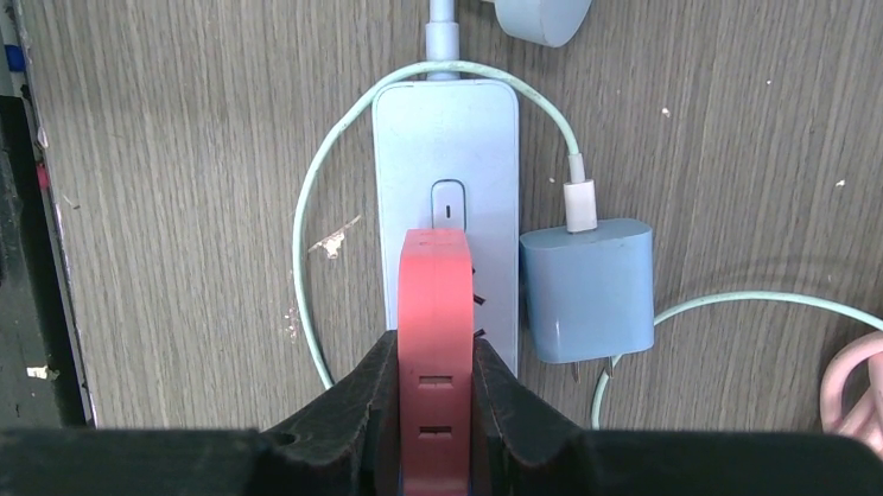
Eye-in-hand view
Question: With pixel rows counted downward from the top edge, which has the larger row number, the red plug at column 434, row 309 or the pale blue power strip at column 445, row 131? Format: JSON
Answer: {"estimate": "the red plug"}

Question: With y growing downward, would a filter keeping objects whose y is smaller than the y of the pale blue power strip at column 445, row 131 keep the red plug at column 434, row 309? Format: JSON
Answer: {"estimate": "no"}

